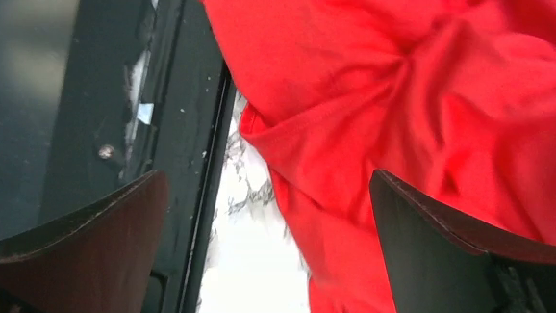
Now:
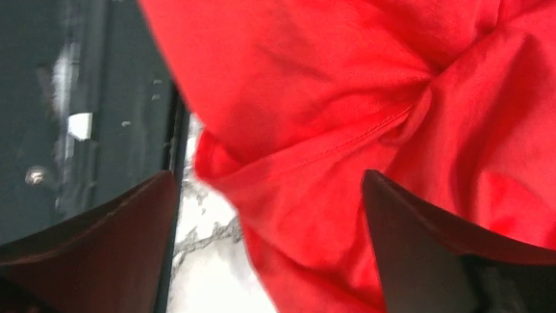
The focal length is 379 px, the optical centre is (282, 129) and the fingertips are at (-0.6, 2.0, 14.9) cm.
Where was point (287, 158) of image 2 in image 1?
[310, 116]
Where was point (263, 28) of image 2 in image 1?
[294, 28]
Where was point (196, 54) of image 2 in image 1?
[247, 47]
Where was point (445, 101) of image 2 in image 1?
[414, 65]
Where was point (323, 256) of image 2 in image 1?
[337, 200]
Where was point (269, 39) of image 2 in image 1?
[298, 35]
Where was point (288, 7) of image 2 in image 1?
[312, 13]
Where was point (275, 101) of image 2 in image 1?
[301, 76]
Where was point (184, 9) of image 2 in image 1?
[239, 18]
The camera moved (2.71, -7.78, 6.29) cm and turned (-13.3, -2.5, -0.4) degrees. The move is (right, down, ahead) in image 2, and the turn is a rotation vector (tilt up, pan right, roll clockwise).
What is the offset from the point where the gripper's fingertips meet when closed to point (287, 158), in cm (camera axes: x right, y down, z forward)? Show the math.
Match in image 1: (310, 116)
Lens distortion: small
With the camera's turn undone = (310, 116) rotated by (13.3, 2.5, 0.4) degrees = (328, 26)
Disparity in y = 26 - 158 = -132 px
Pixels from centre = 26 - 129 = -103 px
Depth = (focal length * move down - pixels from centre * move ahead) / disparity = (379 * (-7.78) - (-103) * 6.29) / (-132) = (-2948.62 - (-647.87)) / (-132) = -2300.75 / (-132) = 17.4 cm
Right of the camera = (x - centre x) * depth / focal length = (287 - 282) * 17.4 / 379 = 0.2 cm
Down from the camera = (y - centre y) * depth / focal length = (158 - 129) * 17.4 / 379 = 1.3 cm
Offset = (right, down, depth) - fingertips = (0.2, 1.3, 17.4) - (-0.6, 2.0, 14.9) = (0.8, -0.7, 2.5) cm
Between the fingers? no
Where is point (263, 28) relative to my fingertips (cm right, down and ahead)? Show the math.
Match in image 1: (294, 28)
Lens distortion: small
With the camera's turn undone = (294, 28) rotated by (13.3, 2.5, 0.4) degrees = (314, -75)
Disparity in y = -75 - 28 = -103 px
Pixels from centre = -75 - 129 = -204 px
Depth = (focal length * move down - pixels from centre * move ahead) / disparity = (379 * (-7.78) - (-204) * 6.29) / (-103) = (-2948.62 - (-1283.16)) / (-103) = -1665.46 / (-103) = 16.2 cm
Right of the camera = (x - centre x) * depth / focal length = (263 - 282) * 16.2 / 379 = -0.8 cm
Down from the camera = (y - centre y) * depth / focal length = (28 - 129) * 16.2 / 379 = -4.3 cm
Offset = (right, down, depth) - fingertips = (-0.8, -4.3, 16.2) - (-0.6, 2.0, 14.9) = (-0.2, -6.3, 1.3) cm
Between the fingers? no
